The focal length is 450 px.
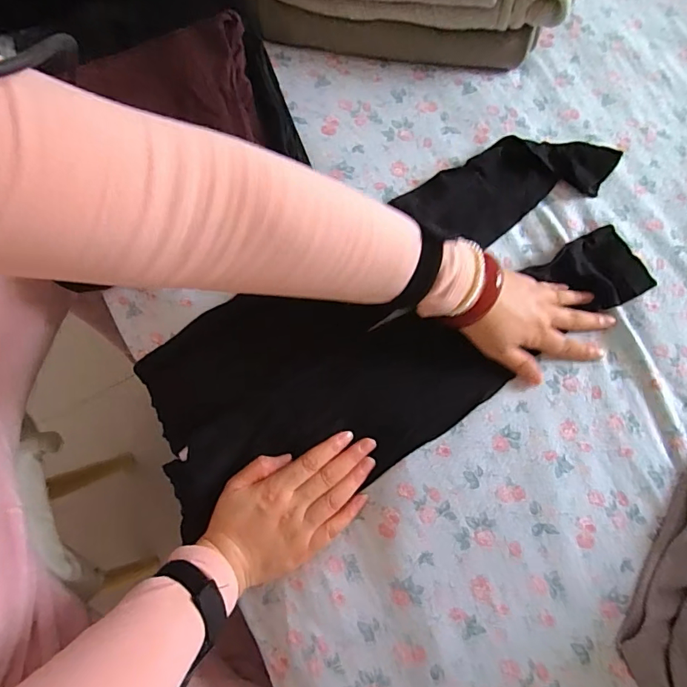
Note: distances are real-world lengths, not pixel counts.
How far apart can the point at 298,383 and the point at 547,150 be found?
0.355 meters

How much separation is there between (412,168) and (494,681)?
1.526 ft

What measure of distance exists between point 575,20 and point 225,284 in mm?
550

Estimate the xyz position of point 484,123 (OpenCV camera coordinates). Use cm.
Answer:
(15.4, -24.0, 49.5)

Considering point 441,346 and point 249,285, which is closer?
point 249,285

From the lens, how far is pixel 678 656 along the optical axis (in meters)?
0.352

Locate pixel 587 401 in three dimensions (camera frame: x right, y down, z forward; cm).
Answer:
(22.8, 5.5, 42.5)

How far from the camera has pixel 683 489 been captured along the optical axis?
0.404m

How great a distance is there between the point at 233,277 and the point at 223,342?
17.1 cm

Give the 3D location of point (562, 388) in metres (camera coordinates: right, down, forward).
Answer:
(0.206, 0.042, 0.428)

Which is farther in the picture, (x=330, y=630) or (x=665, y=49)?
(x=665, y=49)

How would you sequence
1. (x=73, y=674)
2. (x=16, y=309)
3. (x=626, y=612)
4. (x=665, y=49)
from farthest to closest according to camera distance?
(x=665, y=49), (x=16, y=309), (x=626, y=612), (x=73, y=674)

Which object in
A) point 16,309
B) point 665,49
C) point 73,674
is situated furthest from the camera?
point 665,49

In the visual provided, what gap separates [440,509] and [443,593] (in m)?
0.065

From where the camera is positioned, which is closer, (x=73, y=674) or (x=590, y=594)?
(x=73, y=674)

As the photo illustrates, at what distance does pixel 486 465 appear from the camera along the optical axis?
0.404 meters

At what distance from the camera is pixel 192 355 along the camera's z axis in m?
0.440

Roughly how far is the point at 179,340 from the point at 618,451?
16.72 inches

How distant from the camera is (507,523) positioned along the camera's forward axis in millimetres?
391

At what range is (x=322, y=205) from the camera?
10.79 inches

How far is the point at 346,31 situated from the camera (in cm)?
48.5

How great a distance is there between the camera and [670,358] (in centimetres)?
44.2

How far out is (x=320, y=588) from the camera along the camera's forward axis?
0.393 metres
